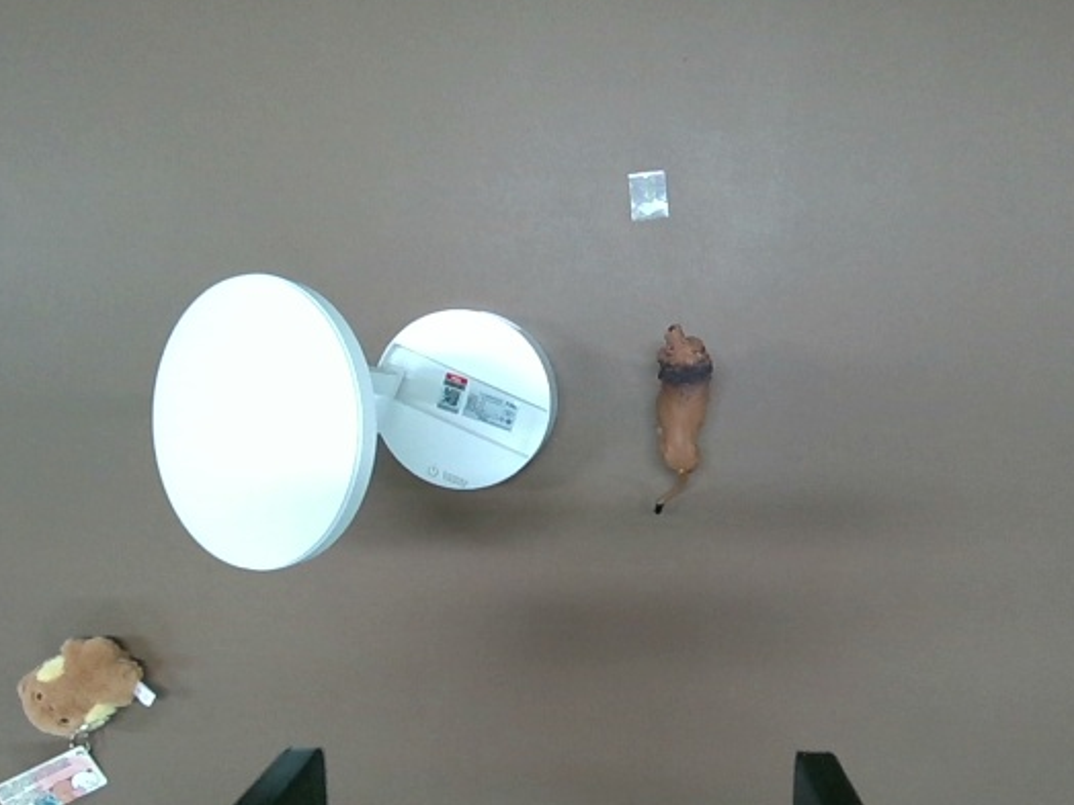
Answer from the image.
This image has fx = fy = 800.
Between the brown plush and the lion statue, the one more in the foreground is the lion statue.
The estimated length of the brown plush is 8.4 cm.
The brown plush measures 5.9 cm across.
Relative to the camera, the white round-based stand sits at a depth of 52.0 cm.
The straight-line distance between the lion statue at (x=679, y=410) and the brown plush at (x=78, y=683) is 47.7 cm.
